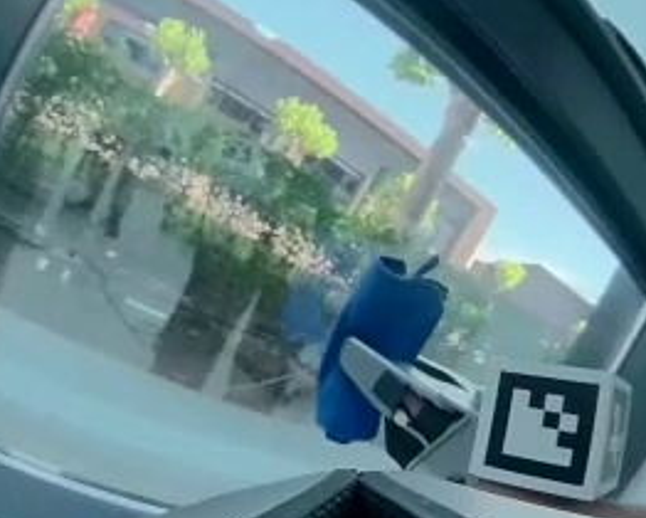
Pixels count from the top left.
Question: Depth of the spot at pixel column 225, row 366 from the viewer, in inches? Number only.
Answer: 15.3

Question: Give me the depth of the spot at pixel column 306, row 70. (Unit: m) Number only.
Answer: 0.329

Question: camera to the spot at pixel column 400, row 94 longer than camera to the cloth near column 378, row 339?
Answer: Yes

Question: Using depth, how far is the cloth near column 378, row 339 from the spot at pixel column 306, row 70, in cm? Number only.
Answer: 24.9

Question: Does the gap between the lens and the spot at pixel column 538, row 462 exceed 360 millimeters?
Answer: No

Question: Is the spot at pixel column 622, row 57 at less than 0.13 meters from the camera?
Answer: No

